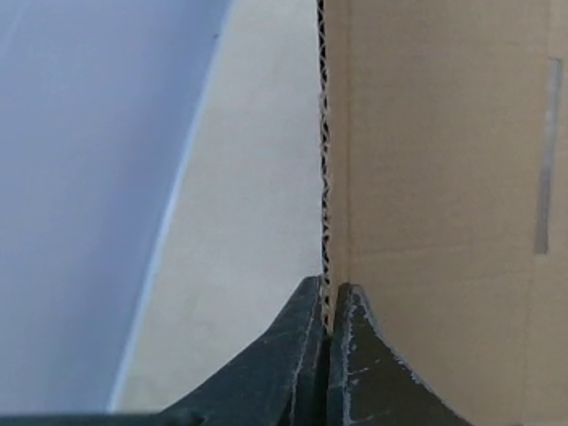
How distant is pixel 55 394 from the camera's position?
1.297ft

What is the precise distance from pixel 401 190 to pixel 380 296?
0.033 metres

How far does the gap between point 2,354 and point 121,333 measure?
0.225 feet

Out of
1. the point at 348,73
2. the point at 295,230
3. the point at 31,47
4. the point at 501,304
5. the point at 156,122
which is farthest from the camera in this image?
the point at 156,122

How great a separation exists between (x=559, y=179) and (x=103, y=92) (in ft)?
0.913

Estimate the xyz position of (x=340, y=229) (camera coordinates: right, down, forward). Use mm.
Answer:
(16, 5, 179)

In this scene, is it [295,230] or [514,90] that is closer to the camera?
[514,90]

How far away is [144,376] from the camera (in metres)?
0.389

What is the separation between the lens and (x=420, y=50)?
0.601 ft

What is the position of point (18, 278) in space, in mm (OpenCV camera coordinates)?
(-139, 35, 354)

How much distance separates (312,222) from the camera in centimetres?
37.2

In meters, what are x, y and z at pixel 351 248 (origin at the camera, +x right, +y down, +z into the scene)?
(0.020, 0.010, 0.185)

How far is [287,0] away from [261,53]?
0.039 meters

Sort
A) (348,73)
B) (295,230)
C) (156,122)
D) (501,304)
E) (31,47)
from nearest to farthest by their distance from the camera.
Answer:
(348,73), (501,304), (31,47), (295,230), (156,122)

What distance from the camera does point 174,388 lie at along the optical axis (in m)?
0.380

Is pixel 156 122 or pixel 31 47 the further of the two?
pixel 156 122

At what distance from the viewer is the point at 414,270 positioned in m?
0.194

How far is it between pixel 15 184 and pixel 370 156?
22.4 centimetres

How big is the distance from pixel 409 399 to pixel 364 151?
110mm

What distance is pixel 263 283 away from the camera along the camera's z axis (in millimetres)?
375

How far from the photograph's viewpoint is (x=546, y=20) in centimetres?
18.6

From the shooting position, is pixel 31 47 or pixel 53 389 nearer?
pixel 31 47

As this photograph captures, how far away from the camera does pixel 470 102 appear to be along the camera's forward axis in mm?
189
